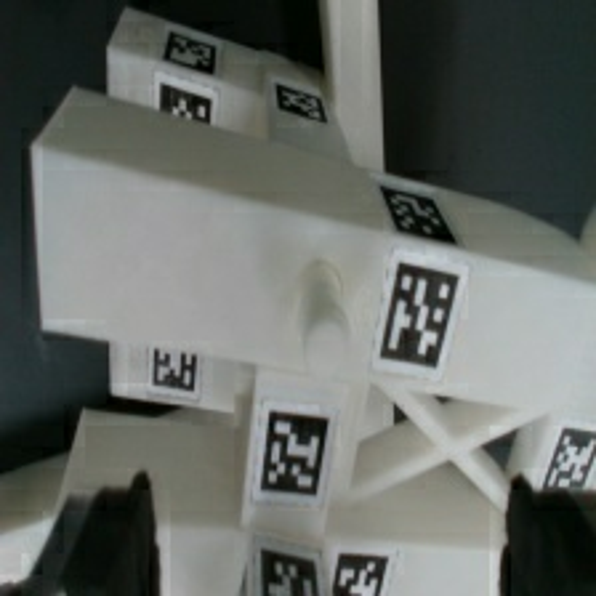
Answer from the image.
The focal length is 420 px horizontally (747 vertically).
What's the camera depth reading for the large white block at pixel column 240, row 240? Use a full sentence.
The camera is 11.5 cm from the large white block at pixel column 240, row 240.
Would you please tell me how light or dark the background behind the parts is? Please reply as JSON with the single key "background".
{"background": "dark"}
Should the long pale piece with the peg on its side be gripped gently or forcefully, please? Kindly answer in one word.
Gently
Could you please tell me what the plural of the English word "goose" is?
Geese
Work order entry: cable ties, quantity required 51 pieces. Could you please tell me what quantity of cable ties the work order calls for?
51 pieces
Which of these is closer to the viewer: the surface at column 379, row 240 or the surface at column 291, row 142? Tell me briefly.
The nearer one is the surface at column 379, row 240.
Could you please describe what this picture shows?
Several pale, angular parts with black-and-white square markers on them are stacked and crossed over one another against a dark background, with dark gripper tips at the lower corners.
